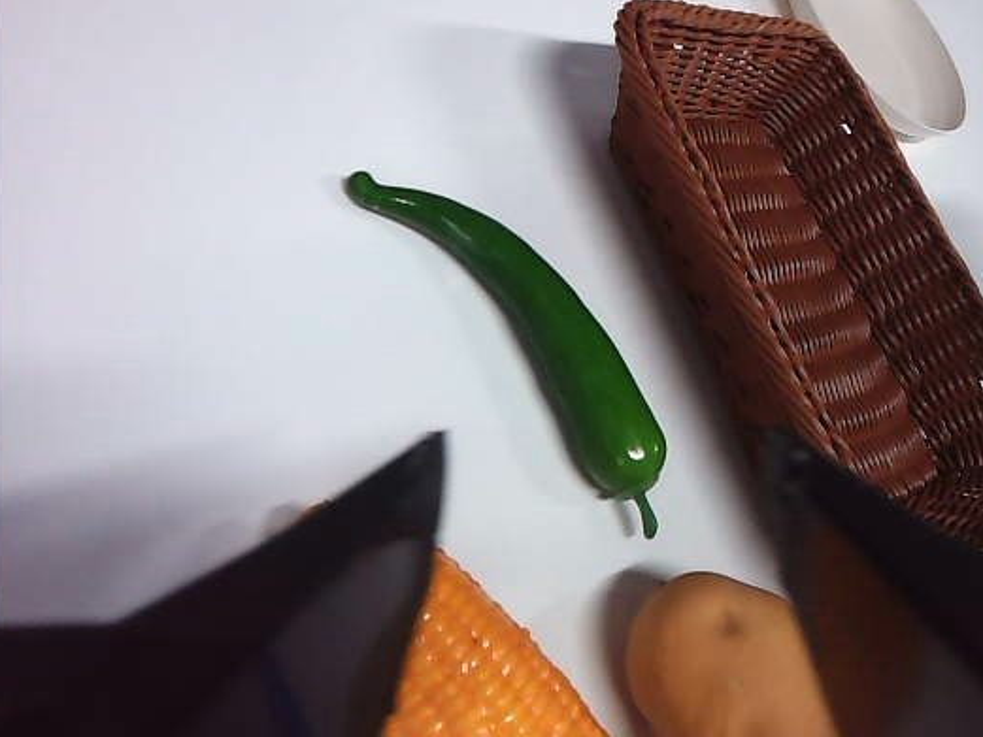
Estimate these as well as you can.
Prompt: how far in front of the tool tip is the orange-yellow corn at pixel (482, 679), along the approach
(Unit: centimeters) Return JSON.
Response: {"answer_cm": 7.2}

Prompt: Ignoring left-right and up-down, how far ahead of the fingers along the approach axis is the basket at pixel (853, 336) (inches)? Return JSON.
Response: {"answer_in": 12.8}

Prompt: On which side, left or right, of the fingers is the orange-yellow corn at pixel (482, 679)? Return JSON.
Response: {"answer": "left"}

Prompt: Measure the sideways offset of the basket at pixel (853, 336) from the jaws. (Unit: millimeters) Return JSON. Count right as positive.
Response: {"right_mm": 134}

